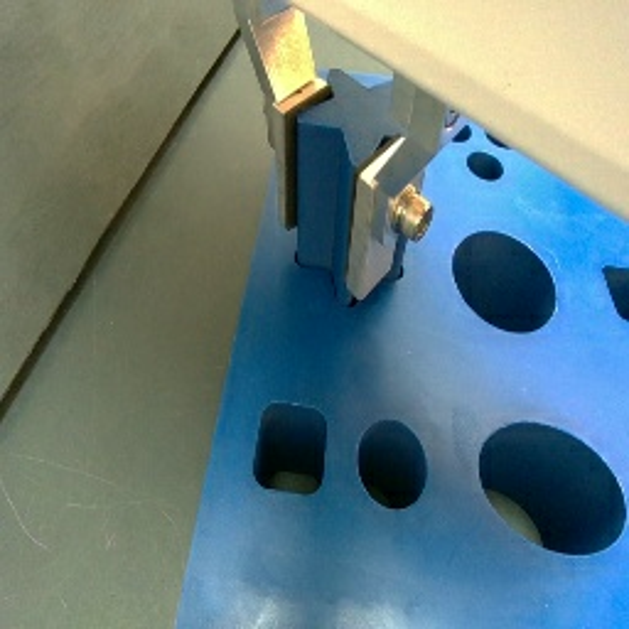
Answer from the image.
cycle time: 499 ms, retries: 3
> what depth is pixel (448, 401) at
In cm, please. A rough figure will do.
14
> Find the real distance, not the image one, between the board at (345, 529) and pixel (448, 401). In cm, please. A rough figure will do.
5
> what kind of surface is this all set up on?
A flat grey tabletop
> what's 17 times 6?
102
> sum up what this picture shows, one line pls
A two-jawed metal gripper holds a blue angular piece at a blue board full of shaped holes.
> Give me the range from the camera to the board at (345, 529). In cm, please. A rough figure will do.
11
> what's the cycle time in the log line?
The cycle time is 499 ms.
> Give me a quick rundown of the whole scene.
A metal gripper is holding a blue piece with an angular, star-like outline at a blue board. The board has several cutouts, including round or oval ones and a rounded rectangular one. It sits on a grey surface with a dark seam running across it.
